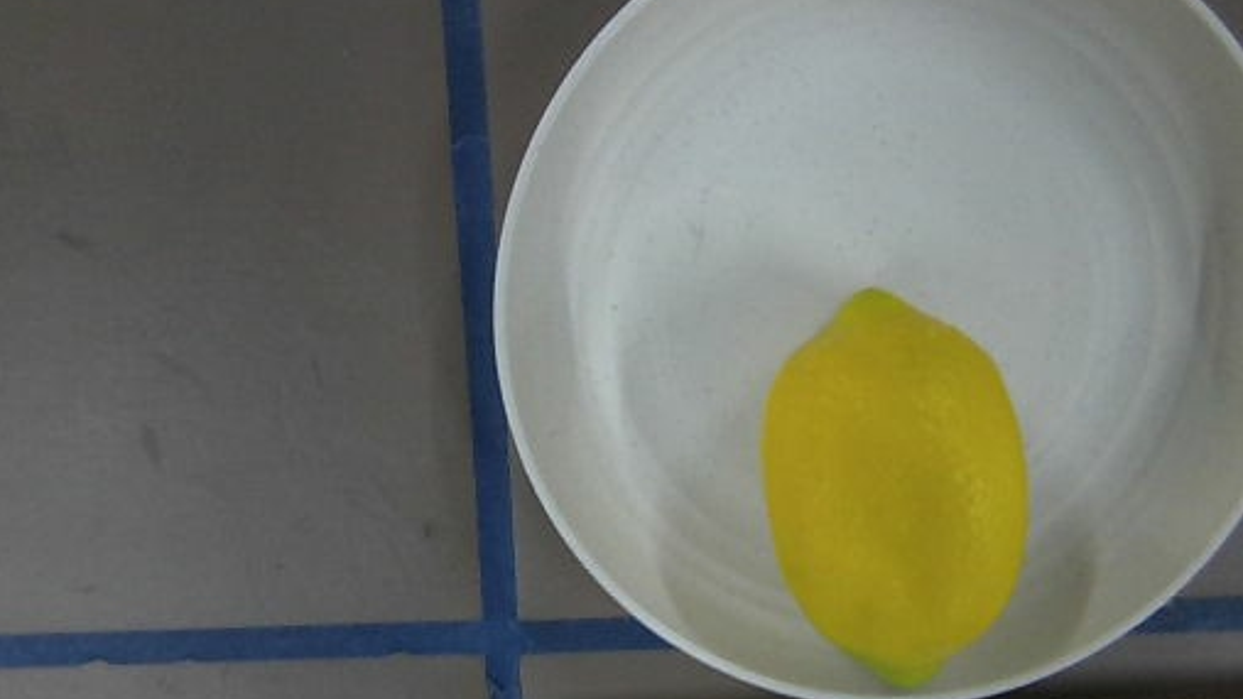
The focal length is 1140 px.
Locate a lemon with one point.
x=893, y=481

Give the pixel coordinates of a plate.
x=815, y=133

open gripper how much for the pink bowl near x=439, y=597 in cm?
I can't answer that: there isn't a pink bowl in the photo.

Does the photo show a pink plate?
Nope

